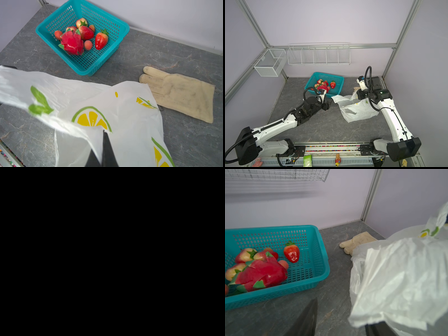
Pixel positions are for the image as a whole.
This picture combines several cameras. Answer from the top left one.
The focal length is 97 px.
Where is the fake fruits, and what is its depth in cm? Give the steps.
Location: (78, 39)
Edge pixels: (60, 43), (83, 42)
Size in pixels = sqrt((83 - 60)**2 + (43 - 42)**2) = 23 px
True size ~ 9.1 cm
Depth = focal length * true size / size in pixels = 97 * 9.1 / 23 = 38.4 cm
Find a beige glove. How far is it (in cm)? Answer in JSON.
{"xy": [182, 96], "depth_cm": 34.9}
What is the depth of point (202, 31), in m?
0.386
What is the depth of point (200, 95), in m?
0.341
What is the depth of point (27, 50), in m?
0.549
